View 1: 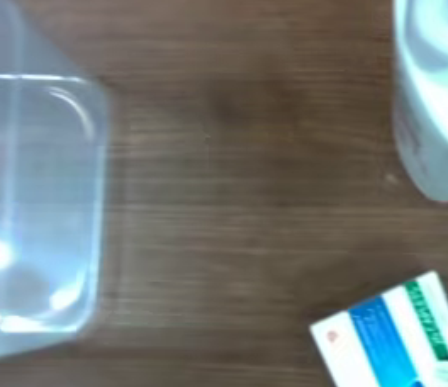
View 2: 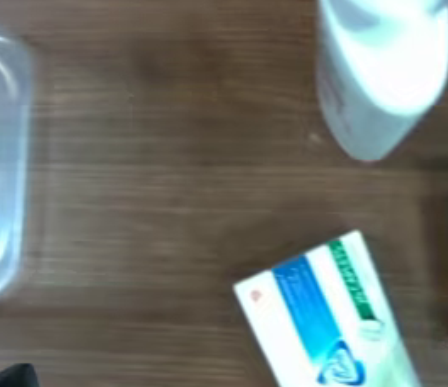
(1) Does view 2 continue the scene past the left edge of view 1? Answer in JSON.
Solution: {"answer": "no"}
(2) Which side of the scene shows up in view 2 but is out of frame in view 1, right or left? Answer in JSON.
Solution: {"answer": "right"}
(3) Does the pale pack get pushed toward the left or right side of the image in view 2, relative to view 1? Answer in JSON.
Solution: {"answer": "left"}
